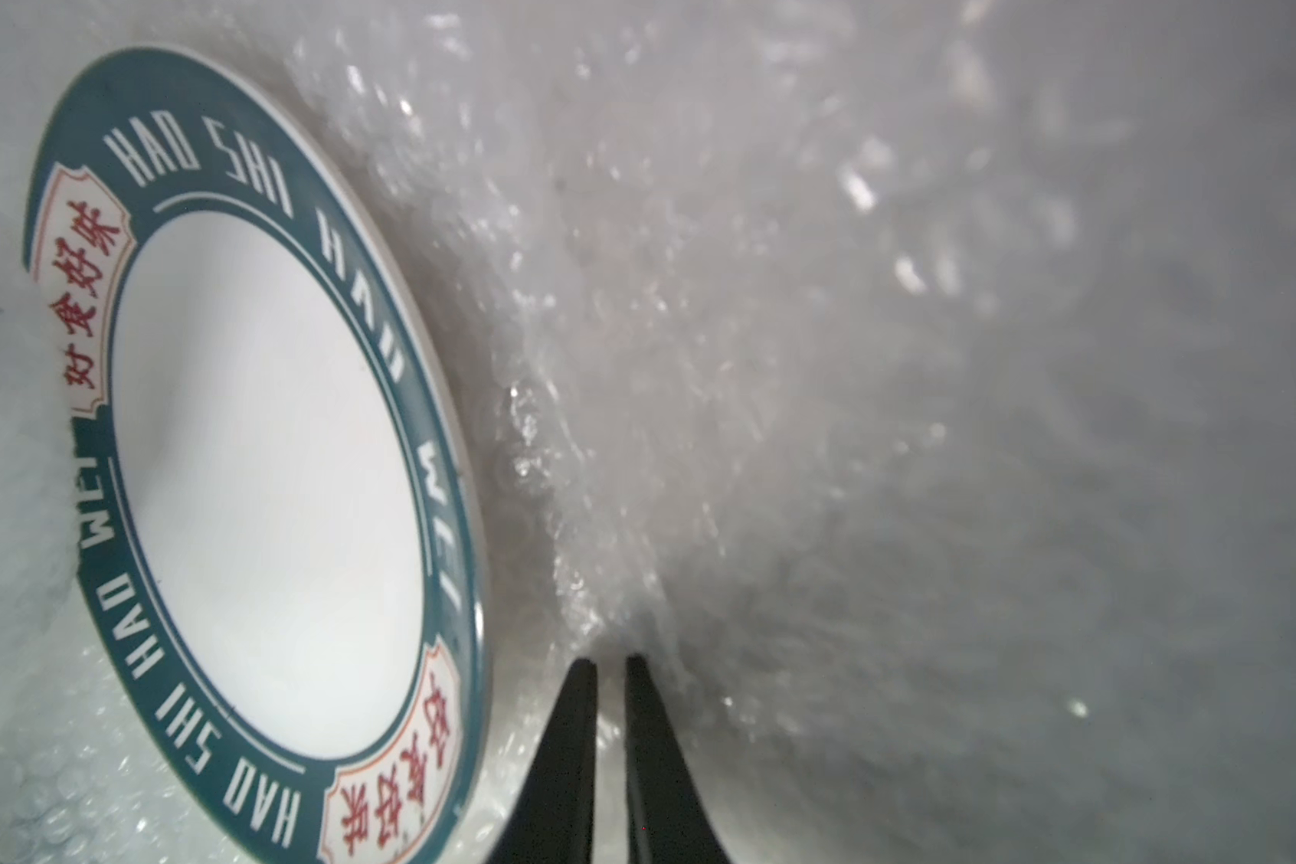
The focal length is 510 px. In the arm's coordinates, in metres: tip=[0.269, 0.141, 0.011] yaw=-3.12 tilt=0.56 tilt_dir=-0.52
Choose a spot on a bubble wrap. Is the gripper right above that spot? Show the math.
Bubble wrap: pixel (882, 266)
Spot straight below the gripper: (616, 691)
Error right in the picture ≈ 0.038 m
Error up in the picture ≈ 0.071 m
Picture right, in the arm's axes = (cos(yaw), sin(yaw)) = (cos(-3.12), sin(-3.12)) = (-1.000, -0.022)
Picture up, in the arm's axes = (-sin(yaw), cos(yaw)) = (0.022, -1.000)
Move = error right × picture right + error up × picture up = 0.038 × (-1.000, -0.022) + 0.071 × (0.022, -1.000) = (-0.036, -0.072) m
Goal = tip + move = (0.269, 0.141) + (-0.036, -0.072) = (0.233, 0.069) m
Distance to move = √((-0.036)² + (-0.072)²) = 0.080 m
Lined up (within 0.02 m)? 0.080 ≥ 0.02, so no
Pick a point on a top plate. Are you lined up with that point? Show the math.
Top plate: pixel (284, 572)
Spot straight below the gripper: (616, 691)
Error right in the picture ≈ -0.096 m
Error up in the picture ≈ 0.000 m
Picture right, in the arm's axes = (cos(yaw), sin(yaw)) = (cos(-3.12), sin(-3.12)) = (-1.000, -0.022)
Picture up, in the arm's axes = (-sin(yaw), cos(yaw)) = (0.022, -1.000)
Move = error right × picture right + error up × picture up = -0.096 × (-1.000, -0.022) + 0.000 × (0.022, -1.000) = (0.096, 0.002) m
Goal = tip + move = (0.269, 0.141) + (0.096, 0.002) = (0.365, 0.143) m
Distance to move = √(0.096² + 0.002²) = 0.096 m
Lined up (within 0.02 m)? 0.096 ≥ 0.02, so no
